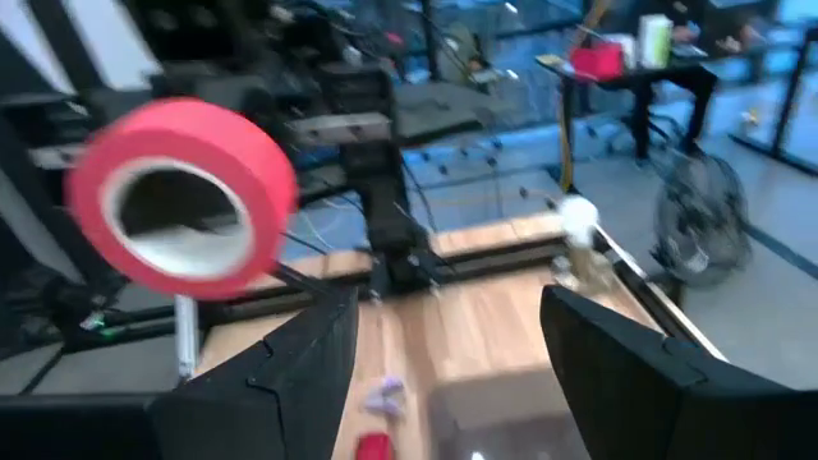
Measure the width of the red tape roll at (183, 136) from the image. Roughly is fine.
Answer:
0.06 m or so.
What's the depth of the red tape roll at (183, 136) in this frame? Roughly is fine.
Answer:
Around 0.12 m.
